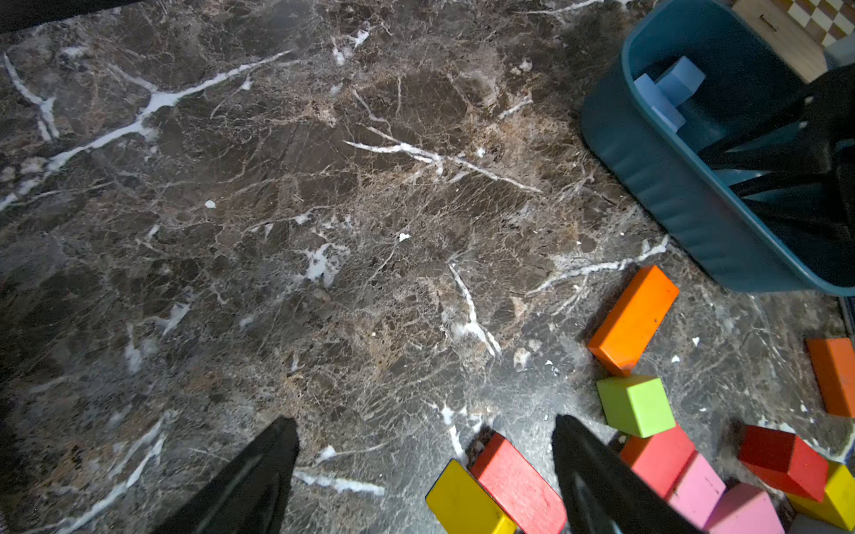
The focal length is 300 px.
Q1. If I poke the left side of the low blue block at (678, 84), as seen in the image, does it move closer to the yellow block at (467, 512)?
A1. no

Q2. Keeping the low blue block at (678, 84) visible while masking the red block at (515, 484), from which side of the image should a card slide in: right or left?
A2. left

